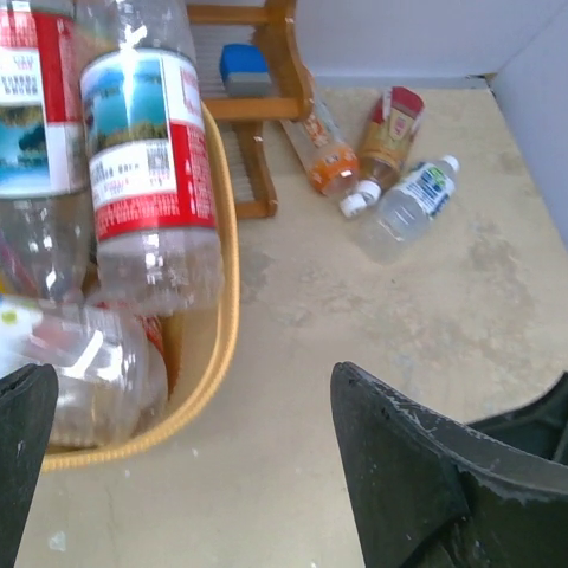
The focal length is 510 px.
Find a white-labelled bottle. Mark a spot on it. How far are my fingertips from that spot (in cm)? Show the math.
Where the fingertips would meet: at (192, 372), depth ≈ 14.8 cm
White-labelled bottle: at (411, 206), depth ≈ 64.3 cm
Ahead = object depth − fingertip depth = 64.3 − 14.8 = 49.5 cm
Right of the fingertips ≈ 25.2 cm
Down from the fingertips ≈ -12.9 cm
Distance = √(ahead² + right² + down²) = √(49.5² + 25.2² + (-12.9)²) = 57.0 cm
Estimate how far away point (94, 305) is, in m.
0.25
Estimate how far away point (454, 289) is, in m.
0.69
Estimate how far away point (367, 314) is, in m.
0.64
